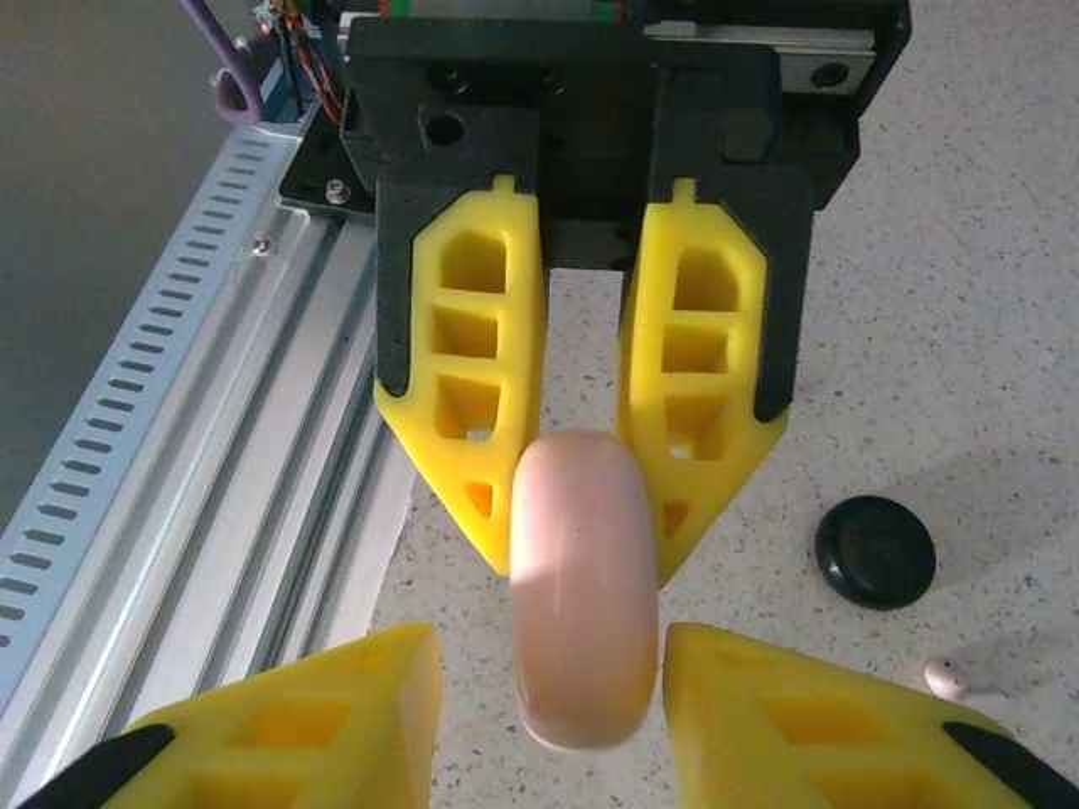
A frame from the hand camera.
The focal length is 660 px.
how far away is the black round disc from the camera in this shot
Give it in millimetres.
Approximately 275 mm.
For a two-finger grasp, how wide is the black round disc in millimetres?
Close to 49 mm.
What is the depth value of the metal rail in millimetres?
Roughly 316 mm from the viewpoint.
